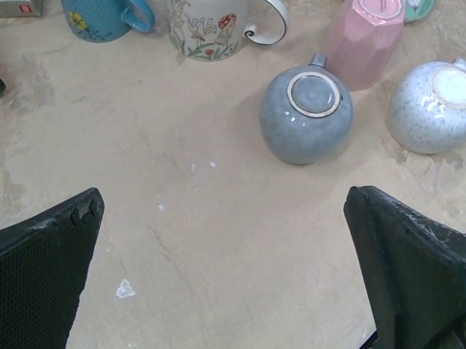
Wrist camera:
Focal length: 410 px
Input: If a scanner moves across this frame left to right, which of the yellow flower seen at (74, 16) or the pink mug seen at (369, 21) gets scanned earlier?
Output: the yellow flower
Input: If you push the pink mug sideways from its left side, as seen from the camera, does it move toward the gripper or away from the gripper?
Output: away from the gripper
